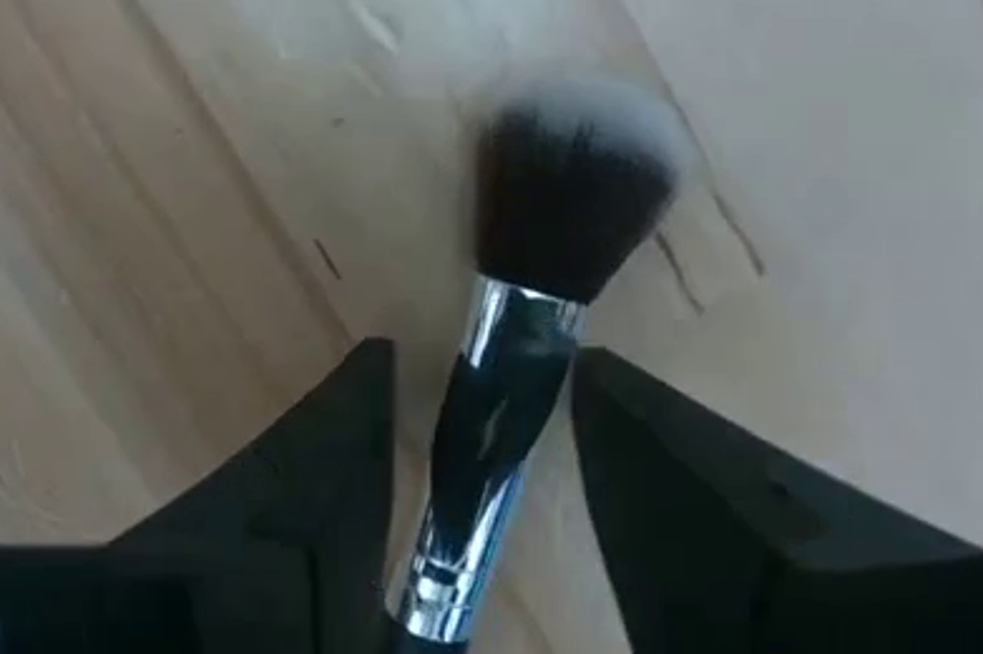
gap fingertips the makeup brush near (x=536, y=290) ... 1.5 centimetres
